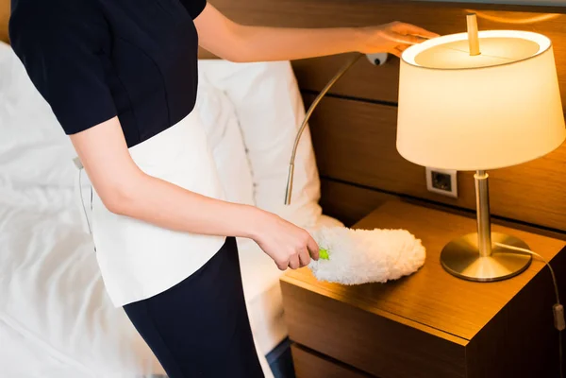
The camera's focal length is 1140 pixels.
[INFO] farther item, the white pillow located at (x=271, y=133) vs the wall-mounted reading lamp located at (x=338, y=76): The white pillow.
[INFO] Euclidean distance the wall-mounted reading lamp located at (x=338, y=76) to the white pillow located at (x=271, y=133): 0.49 m.
